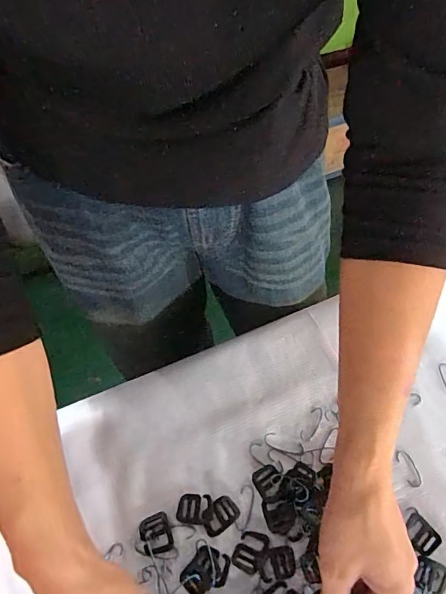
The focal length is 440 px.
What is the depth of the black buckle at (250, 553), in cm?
38.2
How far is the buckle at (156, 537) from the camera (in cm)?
38.5
